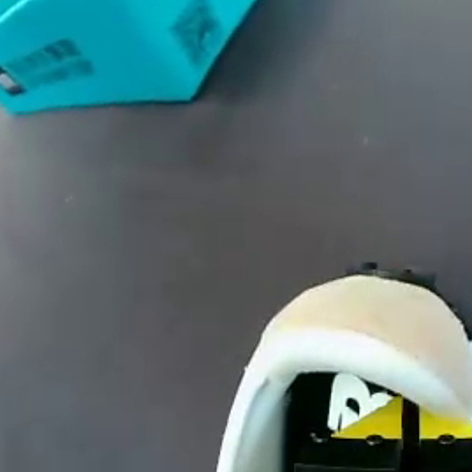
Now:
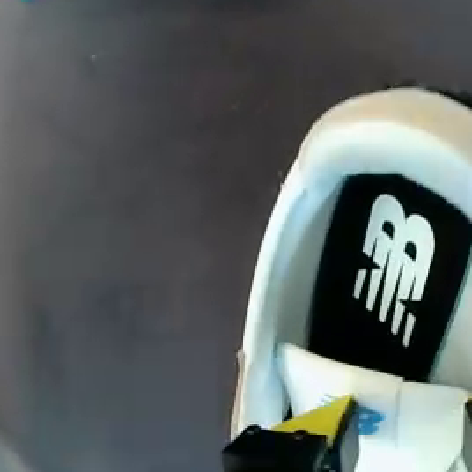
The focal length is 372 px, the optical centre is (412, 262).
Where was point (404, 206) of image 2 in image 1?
[366, 383]
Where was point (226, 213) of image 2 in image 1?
[198, 376]
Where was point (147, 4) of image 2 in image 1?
[119, 150]
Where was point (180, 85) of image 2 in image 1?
[150, 241]
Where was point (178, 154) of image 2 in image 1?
[150, 311]
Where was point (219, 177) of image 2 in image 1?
[189, 339]
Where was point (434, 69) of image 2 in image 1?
[390, 227]
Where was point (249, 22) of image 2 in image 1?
[212, 180]
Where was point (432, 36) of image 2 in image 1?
[386, 192]
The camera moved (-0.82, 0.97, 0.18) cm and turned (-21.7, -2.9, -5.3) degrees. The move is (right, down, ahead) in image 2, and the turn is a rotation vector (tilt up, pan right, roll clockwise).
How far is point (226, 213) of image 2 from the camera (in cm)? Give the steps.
In image 1: (198, 376)
Lens distortion: too large to triangulate
Depth ≈ 19.0 cm
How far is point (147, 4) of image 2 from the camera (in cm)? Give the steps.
In image 1: (119, 150)
Lens distortion: too large to triangulate
Depth ≈ 16.6 cm
